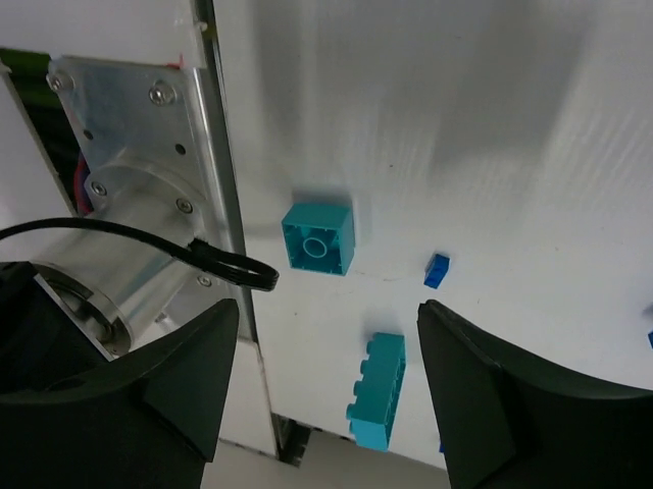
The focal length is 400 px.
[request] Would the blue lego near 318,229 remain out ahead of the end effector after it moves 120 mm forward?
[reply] No
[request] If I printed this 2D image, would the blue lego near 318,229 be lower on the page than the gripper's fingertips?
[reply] No
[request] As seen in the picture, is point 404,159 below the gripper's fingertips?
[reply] No
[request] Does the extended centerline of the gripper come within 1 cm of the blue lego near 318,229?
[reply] No
